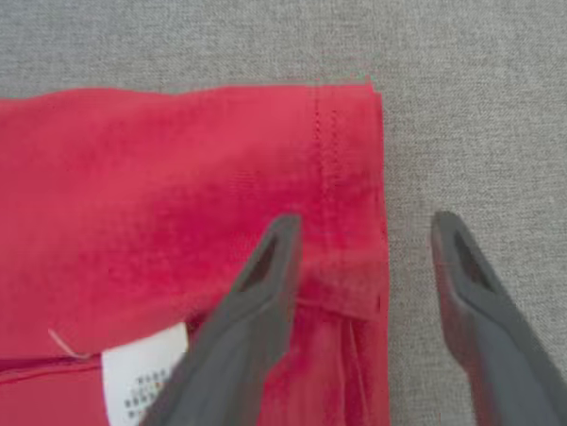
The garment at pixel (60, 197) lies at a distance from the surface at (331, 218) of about 3.2 in.
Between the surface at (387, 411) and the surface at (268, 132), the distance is 3.6 in.
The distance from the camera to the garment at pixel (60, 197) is 6.0 in.
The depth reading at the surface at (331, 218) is 5.5 in.
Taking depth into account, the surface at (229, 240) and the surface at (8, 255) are 2.4 in apart.
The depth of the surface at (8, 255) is 5.9 in.
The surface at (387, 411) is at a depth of 5.3 in.
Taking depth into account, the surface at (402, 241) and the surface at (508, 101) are 2.5 in apart.
